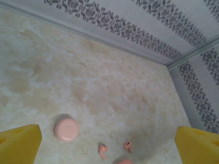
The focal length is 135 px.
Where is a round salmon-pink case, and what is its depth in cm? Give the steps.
Pixel: (66, 129)
Opposite edges: (57, 121), (75, 138)
Apparent span = sqrt((75 - 57)**2 + (138 - 121)**2) = 25 px
Physical span ~ 5.1 cm
Distance from the camera = focal length * physical span / apparent span = 135 * 5.1 / 25 = 27.5 cm
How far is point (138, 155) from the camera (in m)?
0.39
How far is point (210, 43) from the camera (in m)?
0.70
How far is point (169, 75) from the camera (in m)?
0.79
